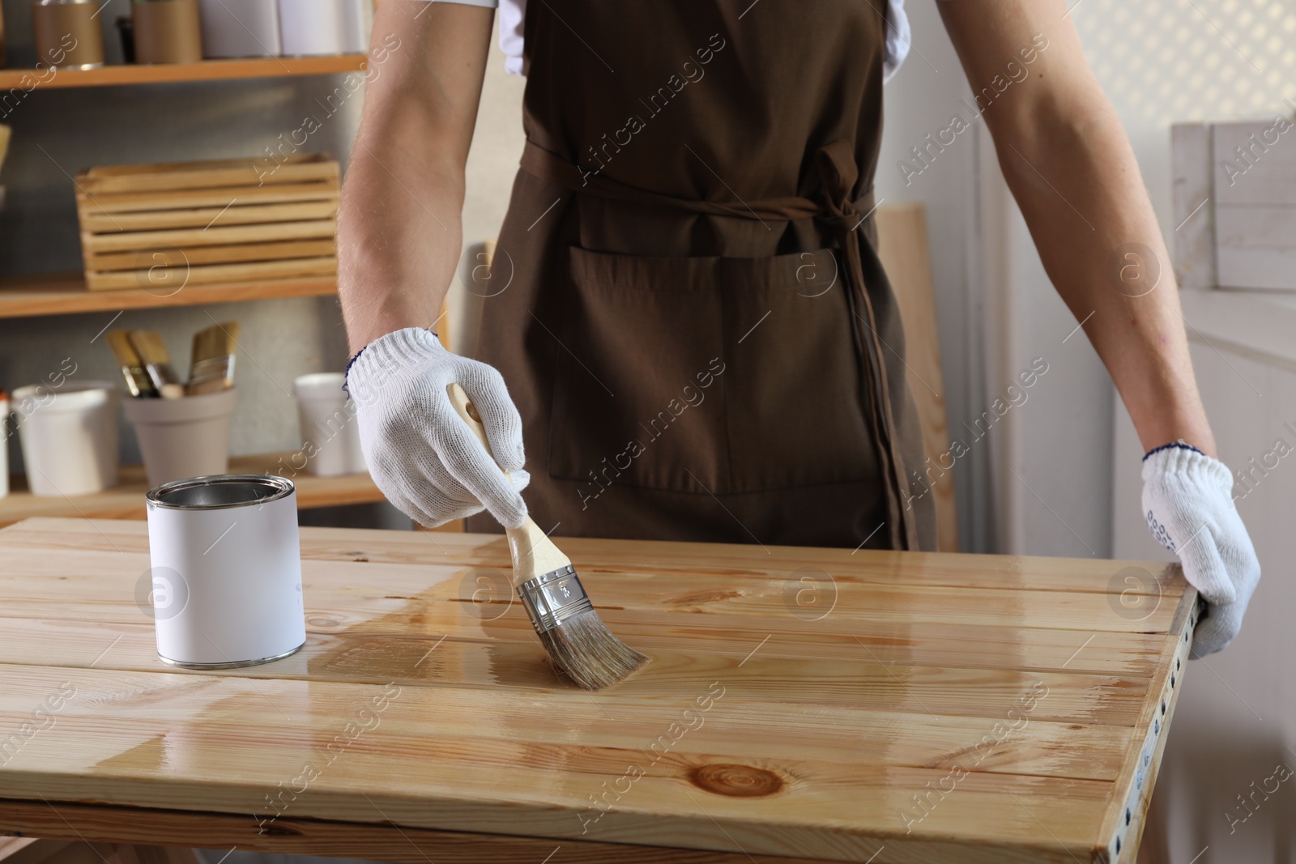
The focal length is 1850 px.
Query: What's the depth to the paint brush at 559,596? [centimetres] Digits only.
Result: 120
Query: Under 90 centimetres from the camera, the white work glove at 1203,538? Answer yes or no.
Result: no
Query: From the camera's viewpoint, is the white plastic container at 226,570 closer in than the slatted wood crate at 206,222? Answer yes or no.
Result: yes
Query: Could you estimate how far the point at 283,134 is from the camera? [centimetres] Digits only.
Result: 249
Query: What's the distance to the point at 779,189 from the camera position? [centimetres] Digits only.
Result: 153
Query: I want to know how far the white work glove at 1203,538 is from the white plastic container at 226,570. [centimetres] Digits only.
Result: 66
